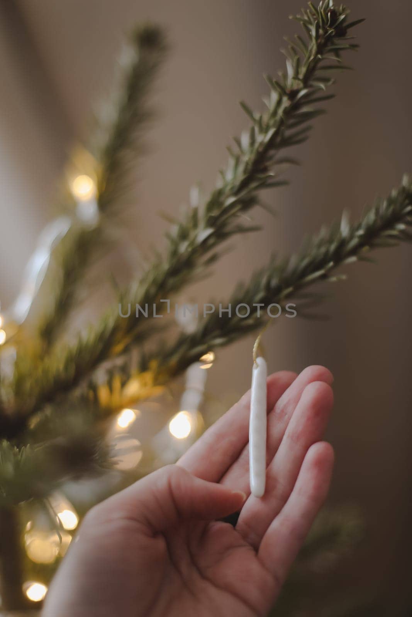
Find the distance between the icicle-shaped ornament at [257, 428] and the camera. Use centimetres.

23.3 centimetres

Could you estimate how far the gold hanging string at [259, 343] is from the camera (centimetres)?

23.9 centimetres

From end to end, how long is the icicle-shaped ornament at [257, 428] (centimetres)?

5.9 centimetres

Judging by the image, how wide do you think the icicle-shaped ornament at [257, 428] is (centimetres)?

0.7 centimetres

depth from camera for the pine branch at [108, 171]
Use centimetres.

35.7 centimetres

